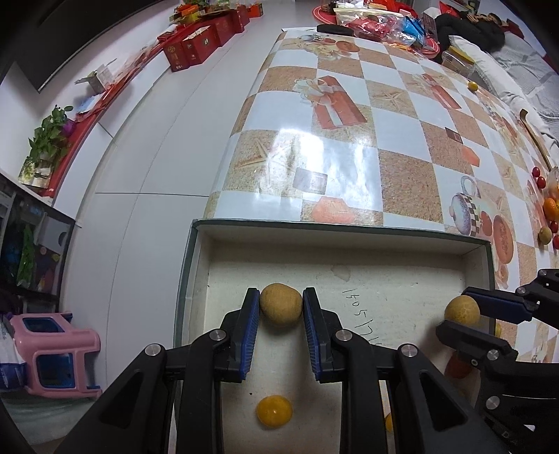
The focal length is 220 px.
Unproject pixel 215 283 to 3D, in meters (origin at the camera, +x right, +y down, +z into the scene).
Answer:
(-0.044, 0.030, 0.137)

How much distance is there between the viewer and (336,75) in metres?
0.210

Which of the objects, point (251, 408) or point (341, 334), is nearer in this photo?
point (341, 334)

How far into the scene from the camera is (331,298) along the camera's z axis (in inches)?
5.13

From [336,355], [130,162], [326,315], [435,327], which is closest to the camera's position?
[336,355]

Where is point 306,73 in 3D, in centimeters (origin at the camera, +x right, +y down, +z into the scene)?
(3.0, -20.5, 20.9)

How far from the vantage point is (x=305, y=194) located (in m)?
0.159

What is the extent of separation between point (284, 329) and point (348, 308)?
0.139ft

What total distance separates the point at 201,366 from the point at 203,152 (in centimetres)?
98.7

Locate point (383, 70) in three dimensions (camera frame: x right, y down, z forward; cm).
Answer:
(15.0, -24.9, 22.0)

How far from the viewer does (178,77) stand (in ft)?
3.855

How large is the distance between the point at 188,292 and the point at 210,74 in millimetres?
1632

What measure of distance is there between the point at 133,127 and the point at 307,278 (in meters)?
1.527

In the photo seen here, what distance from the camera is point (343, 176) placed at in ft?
0.539

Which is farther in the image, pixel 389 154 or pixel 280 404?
pixel 389 154

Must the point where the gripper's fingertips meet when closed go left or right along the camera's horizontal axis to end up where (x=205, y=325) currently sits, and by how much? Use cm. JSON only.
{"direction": "left", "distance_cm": 5.1}

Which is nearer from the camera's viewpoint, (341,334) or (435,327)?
(341,334)

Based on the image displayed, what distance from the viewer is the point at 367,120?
7.27 inches

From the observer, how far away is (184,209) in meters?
0.804

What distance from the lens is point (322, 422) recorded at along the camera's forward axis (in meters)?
0.104

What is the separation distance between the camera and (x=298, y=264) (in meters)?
0.138

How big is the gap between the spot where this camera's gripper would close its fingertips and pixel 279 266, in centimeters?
1.8

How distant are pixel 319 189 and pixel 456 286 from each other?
138mm

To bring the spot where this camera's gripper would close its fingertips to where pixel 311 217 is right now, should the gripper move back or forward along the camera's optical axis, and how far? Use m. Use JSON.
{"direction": "forward", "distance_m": 0.023}

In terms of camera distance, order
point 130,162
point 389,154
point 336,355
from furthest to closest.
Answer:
point 130,162 → point 389,154 → point 336,355

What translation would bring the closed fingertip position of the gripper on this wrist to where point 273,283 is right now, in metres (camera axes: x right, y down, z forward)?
(-0.005, -0.006, 0.004)

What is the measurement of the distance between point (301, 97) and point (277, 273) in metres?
0.182
